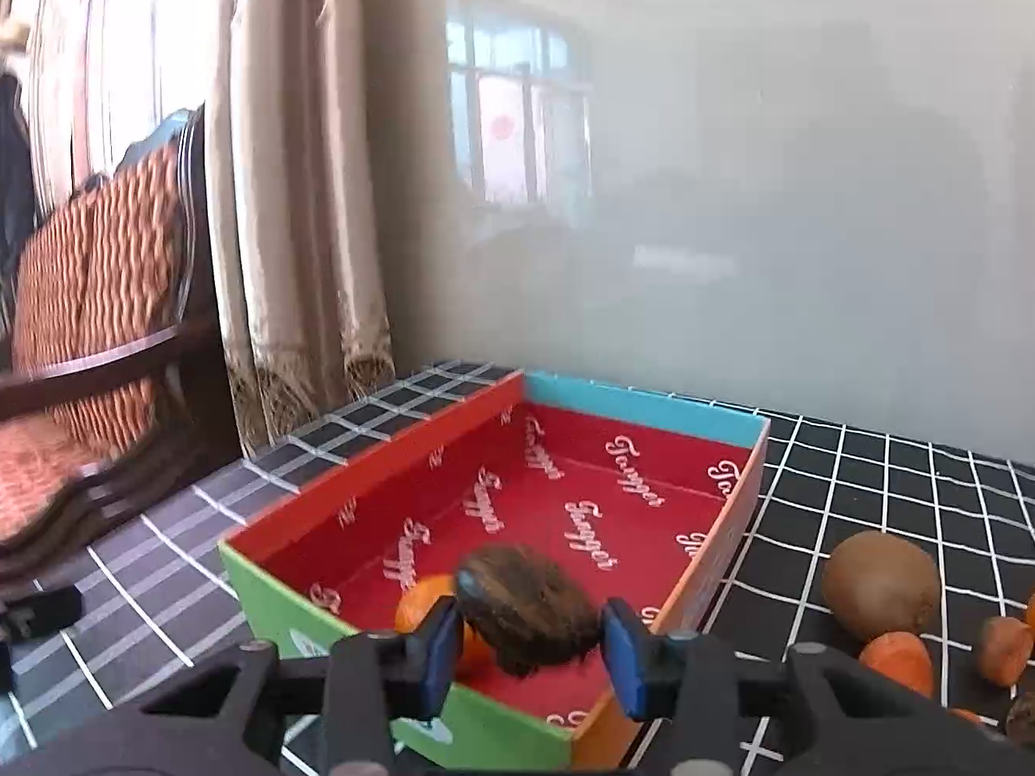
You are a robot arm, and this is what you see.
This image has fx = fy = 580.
> To grasp the dark brown fruit seen at (517, 598), what opening width is needed, in mm? A rough figure will do.
Approximately 24 mm
> Measure how far the box seen at (634, 488) and the kiwi seen at (882, 584) are from each other. In mm, please. A rough figure will do.
Approximately 171 mm
